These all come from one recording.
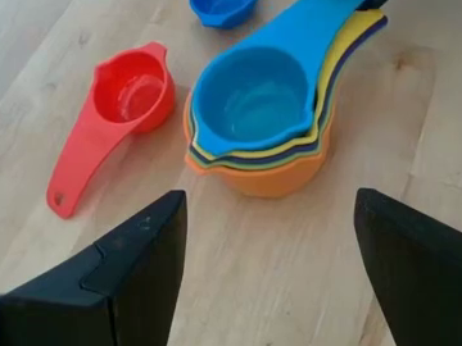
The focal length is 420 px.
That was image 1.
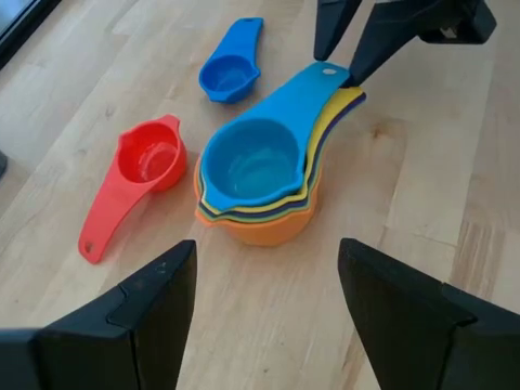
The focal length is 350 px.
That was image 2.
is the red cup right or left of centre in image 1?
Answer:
Left
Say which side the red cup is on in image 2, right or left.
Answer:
Left
